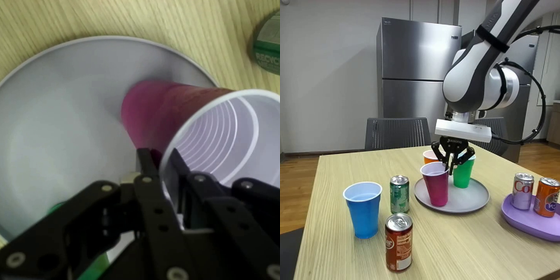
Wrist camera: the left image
the magenta cup at 166,105 vs the gray plate at 49,117 farther - The gray plate.
camera proximity the spot at 91,28 vs the spot at 205,267 - The spot at 205,267.
3D dist the magenta cup at 166,105 to the gray plate at 49,117 - 0.125 m.
3D distance between the spot at 40,66 and the spot at 205,267 - 0.204 m.
d_depth(the spot at 73,134, the spot at 174,107) - 0.100 m.
shallower of the spot at 57,196 and the spot at 40,66 - The spot at 40,66.
sensor-to-spot at 207,61 distance - 0.266 m.
range the spot at 91,28 to the spot at 174,107 - 0.115 m.
